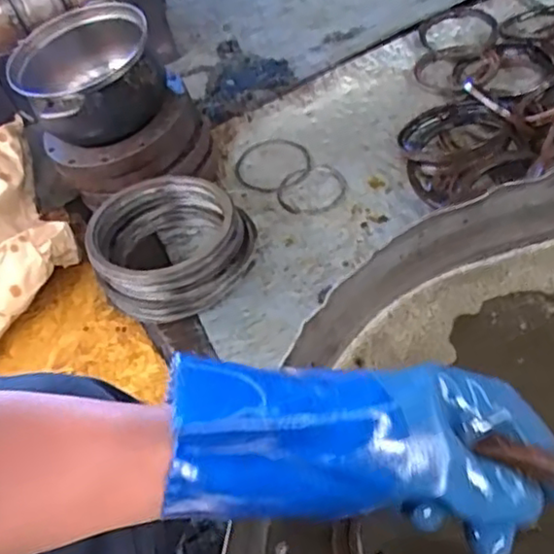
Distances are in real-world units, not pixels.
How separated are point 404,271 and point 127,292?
1.515 feet

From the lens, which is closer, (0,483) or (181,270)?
(0,483)

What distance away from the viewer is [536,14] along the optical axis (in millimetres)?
1303

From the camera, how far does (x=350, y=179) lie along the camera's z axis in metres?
1.085

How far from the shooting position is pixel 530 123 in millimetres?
1000

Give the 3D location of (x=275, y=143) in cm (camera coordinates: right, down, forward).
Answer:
(-0.2, -23.5, 115.9)

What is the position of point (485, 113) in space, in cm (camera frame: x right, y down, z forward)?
(34.0, -26.7, 105.9)

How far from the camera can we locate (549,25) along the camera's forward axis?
1.226 m

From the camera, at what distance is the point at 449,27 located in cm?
127.7

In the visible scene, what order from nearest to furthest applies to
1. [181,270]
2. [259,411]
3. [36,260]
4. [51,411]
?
[259,411]
[51,411]
[181,270]
[36,260]

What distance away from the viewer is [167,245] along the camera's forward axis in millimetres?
1051

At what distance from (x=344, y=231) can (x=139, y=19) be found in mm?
447

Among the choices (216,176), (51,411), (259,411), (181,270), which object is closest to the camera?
(259,411)

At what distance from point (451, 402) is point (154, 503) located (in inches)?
6.38

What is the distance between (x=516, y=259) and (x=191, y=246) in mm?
571

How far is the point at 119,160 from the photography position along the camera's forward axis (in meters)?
0.976

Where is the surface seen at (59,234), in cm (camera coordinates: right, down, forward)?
(-33.3, -6.6, 103.7)

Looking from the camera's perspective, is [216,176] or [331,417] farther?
[216,176]

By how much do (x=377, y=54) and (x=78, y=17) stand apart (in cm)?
54.4

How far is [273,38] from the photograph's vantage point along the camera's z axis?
140.8cm

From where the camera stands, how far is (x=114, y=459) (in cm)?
33.7

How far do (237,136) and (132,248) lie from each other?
11.02 inches

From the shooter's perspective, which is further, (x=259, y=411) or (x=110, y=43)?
(x=110, y=43)
